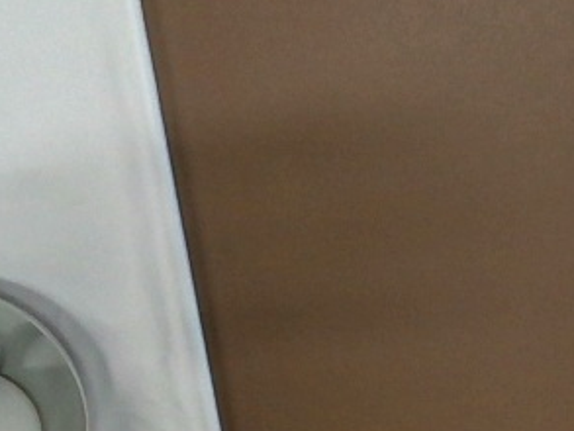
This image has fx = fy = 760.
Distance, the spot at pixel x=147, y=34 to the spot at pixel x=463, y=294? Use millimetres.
261 mm
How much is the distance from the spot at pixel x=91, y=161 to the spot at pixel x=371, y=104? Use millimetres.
186 mm
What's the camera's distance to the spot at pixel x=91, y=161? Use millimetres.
520 mm
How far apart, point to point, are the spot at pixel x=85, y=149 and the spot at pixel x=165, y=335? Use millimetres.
134 mm
